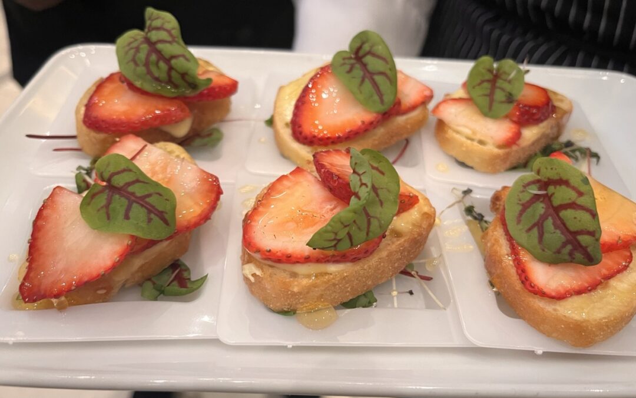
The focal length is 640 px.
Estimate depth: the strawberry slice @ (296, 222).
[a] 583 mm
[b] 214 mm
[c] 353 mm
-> [b] 214 mm
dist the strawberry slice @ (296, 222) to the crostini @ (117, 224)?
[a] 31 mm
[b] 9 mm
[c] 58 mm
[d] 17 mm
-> [c] 58 mm
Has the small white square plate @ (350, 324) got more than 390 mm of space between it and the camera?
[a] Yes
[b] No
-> [b] No
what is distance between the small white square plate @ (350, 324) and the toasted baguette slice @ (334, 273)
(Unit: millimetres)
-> 17 mm
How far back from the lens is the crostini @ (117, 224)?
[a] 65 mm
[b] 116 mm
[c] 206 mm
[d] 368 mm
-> [c] 206 mm
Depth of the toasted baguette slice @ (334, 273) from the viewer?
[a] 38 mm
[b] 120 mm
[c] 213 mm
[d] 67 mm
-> [c] 213 mm
